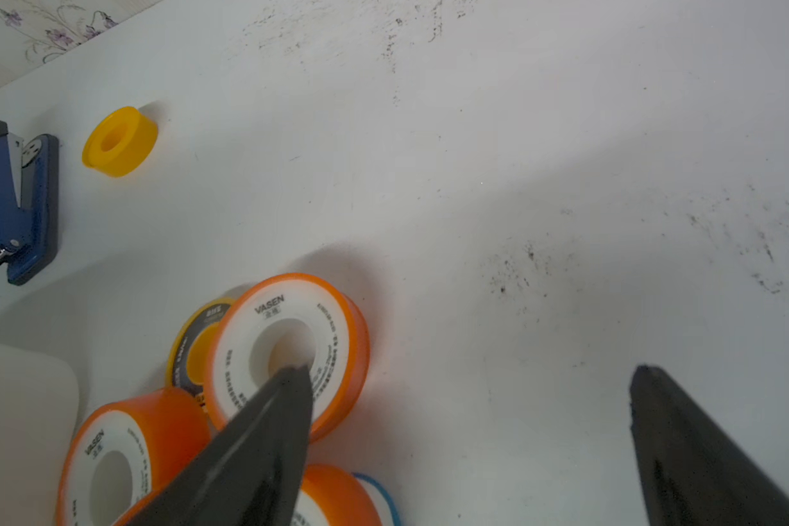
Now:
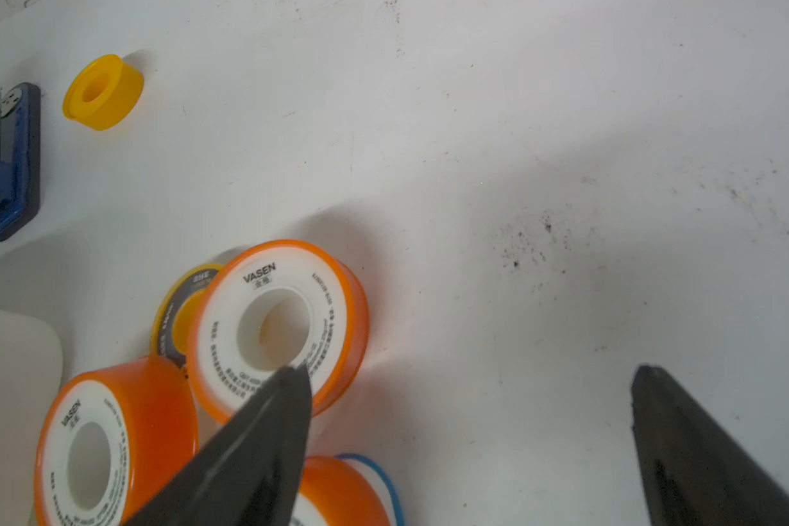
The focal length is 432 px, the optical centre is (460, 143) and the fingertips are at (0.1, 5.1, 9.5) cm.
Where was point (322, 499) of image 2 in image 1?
[324, 499]
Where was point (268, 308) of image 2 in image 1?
[277, 337]
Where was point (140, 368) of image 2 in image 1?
[156, 399]
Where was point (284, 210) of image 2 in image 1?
[290, 247]
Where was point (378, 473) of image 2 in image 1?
[378, 489]
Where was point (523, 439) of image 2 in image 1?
[511, 451]
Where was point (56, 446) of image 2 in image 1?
[79, 475]
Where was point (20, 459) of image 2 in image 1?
[41, 491]
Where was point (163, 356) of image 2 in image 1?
[178, 387]
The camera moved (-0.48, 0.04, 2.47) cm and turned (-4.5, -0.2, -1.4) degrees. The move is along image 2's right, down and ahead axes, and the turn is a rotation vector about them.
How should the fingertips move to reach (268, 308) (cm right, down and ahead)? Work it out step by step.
Same point in image 1: (277, 337)
Lens distortion: small, but non-square pixels can throw off triangulation
Depth: about 19.9 cm
Right of the camera: about -8.9 cm
Down from the camera: about 7.1 cm
Offset = (right, down, depth) - fingertips = (-8.9, 7.1, 19.9) - (0.1, 5.1, 9.5) = (-9.0, 2.0, 10.4) cm
Is that point where the fingertips would close? no
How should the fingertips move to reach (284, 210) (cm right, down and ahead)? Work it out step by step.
Same point in image 1: (290, 247)
Lens distortion: small
With the camera's turn undone = (290, 247) rotated by (4.5, 0.2, 1.4) degrees = (292, 208)
Parallax in x = 292 - 284 = 8 px, too small to triangulate
Depth: about 25.0 cm
Right of the camera: about -10.2 cm
Down from the camera: about 3.6 cm
Offset = (right, down, depth) - fingertips = (-10.2, 3.6, 25.0) - (0.1, 5.1, 9.5) = (-10.3, -1.5, 15.5) cm
Is that point where the fingertips would close? no
